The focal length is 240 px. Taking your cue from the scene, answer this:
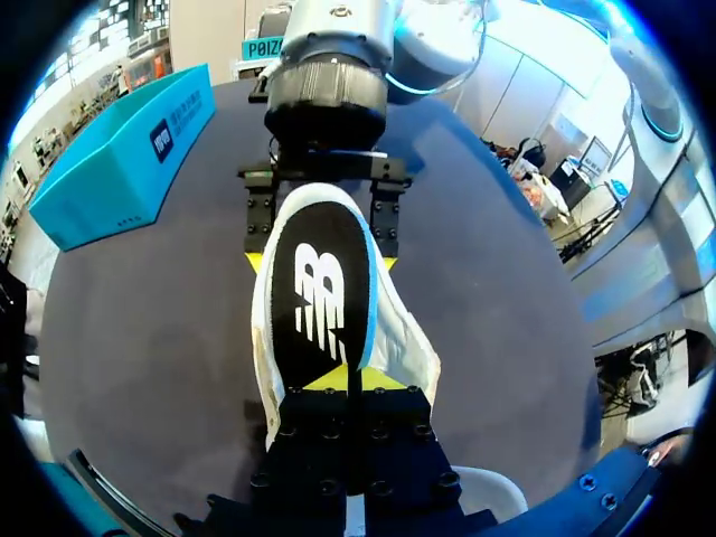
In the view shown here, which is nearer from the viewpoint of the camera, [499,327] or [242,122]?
[499,327]

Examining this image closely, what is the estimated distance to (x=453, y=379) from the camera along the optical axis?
19.9cm

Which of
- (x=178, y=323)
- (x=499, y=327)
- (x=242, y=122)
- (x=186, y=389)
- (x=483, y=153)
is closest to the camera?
(x=186, y=389)

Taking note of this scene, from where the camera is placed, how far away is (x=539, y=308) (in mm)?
255

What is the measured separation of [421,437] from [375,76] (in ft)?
0.514

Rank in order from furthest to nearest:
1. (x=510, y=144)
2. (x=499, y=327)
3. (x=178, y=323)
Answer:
(x=510, y=144)
(x=499, y=327)
(x=178, y=323)

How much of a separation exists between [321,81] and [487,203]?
34.5 centimetres

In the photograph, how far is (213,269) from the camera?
0.713 feet

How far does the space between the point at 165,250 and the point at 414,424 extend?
0.996ft

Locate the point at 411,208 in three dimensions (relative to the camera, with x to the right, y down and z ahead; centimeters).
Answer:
(7.2, -8.5, 29.5)

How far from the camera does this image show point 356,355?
0.110 m

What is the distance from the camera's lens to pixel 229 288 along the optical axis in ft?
0.694

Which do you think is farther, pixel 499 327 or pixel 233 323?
pixel 499 327

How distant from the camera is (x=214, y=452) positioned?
13.5cm

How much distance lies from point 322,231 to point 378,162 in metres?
0.077

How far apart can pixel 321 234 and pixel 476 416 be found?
0.221m

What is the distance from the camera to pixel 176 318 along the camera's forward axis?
186mm

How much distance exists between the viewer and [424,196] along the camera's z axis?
31.2cm

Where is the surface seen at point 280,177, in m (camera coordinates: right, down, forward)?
(-0.058, -0.074, 0.163)

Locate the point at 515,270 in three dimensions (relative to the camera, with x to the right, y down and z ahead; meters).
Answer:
(0.222, -0.005, 0.277)

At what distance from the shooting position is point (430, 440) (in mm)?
61

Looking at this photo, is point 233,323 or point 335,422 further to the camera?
point 233,323

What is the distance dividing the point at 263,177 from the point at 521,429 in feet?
1.179
